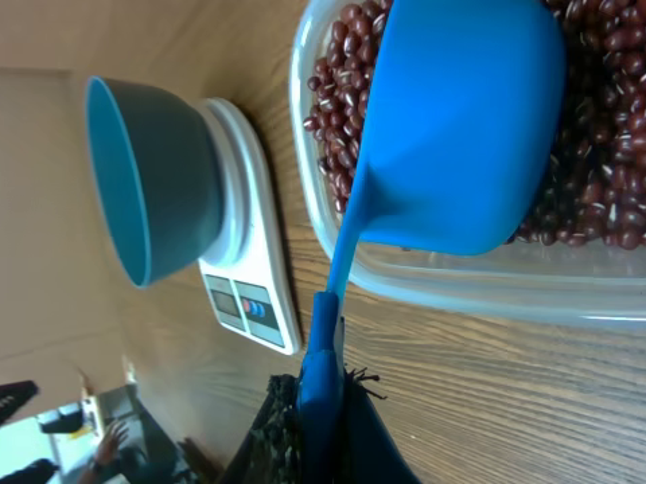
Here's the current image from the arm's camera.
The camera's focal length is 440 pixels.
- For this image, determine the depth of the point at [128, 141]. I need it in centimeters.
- 27.5 cm
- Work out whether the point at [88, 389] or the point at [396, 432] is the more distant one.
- the point at [88, 389]
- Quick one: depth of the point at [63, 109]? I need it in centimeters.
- 102.7 cm
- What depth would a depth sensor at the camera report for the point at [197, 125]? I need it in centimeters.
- 31.9 cm
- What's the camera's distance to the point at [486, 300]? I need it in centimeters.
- 12.3 cm
